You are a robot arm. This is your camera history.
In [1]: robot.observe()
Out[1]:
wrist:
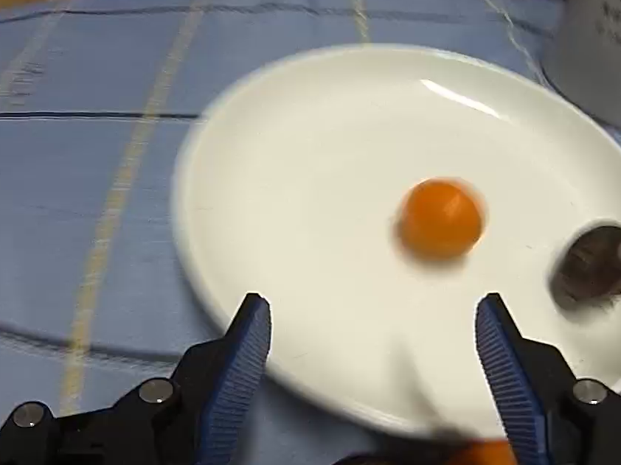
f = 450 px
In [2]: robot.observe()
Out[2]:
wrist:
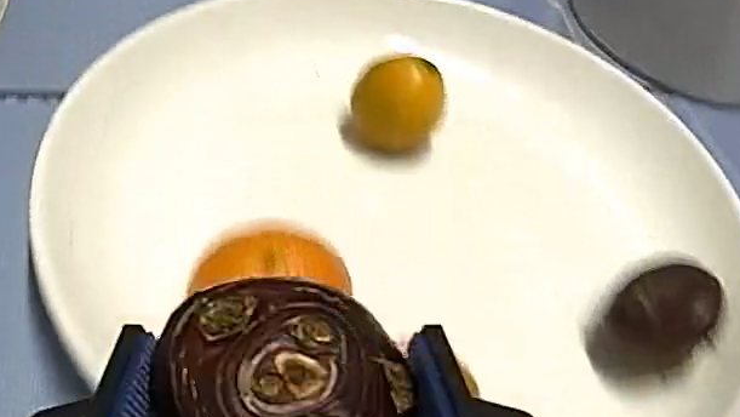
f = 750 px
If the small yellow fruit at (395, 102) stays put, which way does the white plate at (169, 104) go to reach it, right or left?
right
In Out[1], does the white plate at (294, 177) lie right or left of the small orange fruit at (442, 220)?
left
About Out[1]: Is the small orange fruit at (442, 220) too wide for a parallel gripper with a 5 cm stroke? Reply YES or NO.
NO
